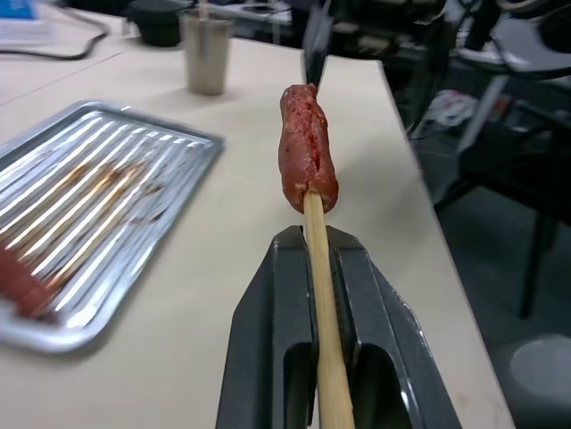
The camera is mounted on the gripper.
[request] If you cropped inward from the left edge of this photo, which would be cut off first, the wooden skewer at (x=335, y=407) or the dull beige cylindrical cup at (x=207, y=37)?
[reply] the dull beige cylindrical cup
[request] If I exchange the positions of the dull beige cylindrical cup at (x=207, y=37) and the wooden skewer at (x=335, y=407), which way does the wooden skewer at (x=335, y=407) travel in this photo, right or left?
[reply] left
